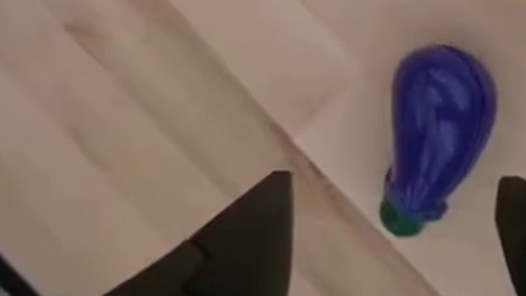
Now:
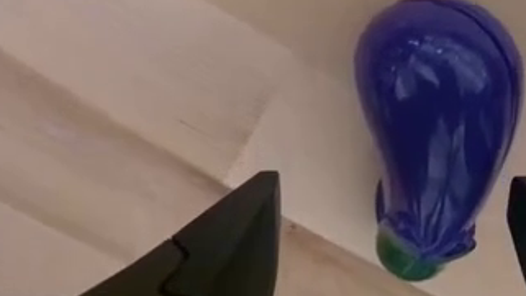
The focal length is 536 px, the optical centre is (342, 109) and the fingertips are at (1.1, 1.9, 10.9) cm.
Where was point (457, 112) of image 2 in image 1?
[446, 126]
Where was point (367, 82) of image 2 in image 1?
[397, 93]
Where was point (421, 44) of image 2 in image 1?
[435, 76]
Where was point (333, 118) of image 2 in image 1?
[373, 112]
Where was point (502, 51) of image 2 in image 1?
[482, 91]
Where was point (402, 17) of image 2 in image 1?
[428, 56]
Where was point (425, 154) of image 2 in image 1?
[420, 151]
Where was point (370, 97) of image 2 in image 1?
[396, 104]
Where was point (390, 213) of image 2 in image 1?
[393, 187]
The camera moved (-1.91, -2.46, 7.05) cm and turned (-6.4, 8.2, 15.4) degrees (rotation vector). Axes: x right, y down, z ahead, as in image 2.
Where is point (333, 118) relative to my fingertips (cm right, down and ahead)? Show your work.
Match in image 1: (373, 112)
Lens distortion: small
Corrected for the turn = (373, 112) rotated by (6.4, -8.2, -15.4) degrees = (289, 54)
Shift in y = 54 - 118 = -64 px
Pixels from centre = 54 - 109 = -55 px
Depth = (focal length * move down - pixels from centre * move ahead) / shift = (536 * (-2.46) - (-55) * 7.05) / (-64) = (-1318.56 - (-387.75)) / (-64) = -930.81 / (-64) = 14.5 cm
Right of the camera = (x - centre x) * depth / focal length = (333 - 342) * 14.5 / 536 = -0.2 cm
Down from the camera = (y - centre y) * depth / focal length = (118 - 109) * 14.5 / 536 = 0.2 cm
Offset = (right, down, depth) - fingertips = (-0.2, 0.2, 14.5) - (1.1, 1.9, 10.9) = (-1.3, -1.7, 3.6) cm
If I closed now, would that point be between the fingertips? no
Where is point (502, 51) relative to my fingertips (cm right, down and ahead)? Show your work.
Match in image 1: (482, 91)
Lens distortion: small
Corrected for the turn = (482, 91) rotated by (6.4, -8.2, -15.4) degrees = (387, 6)
Shift in x = 387 - 502 = -115 px
Pixels from centre = 387 - 342 = 45 px
Depth = (focal length * move right - pixels from centre * move ahead) / shift = (536 * (-1.91) - 45 * 7.05) / (-115) = (-1023.76 - 317.25) / (-115) = -1341.01 / (-115) = 11.7 cm
Right of the camera = (x - centre x) * depth / focal length = (502 - 342) * 11.7 / 536 = 3.5 cm
Down from the camera = (y - centre y) * depth / focal length = (51 - 109) * 11.7 / 536 = -1.3 cm
Offset = (right, down, depth) - fingertips = (3.5, -1.3, 11.7) - (1.1, 1.9, 10.9) = (2.4, -3.2, 0.8) cm
If I closed now, would that point be between the fingertips? no
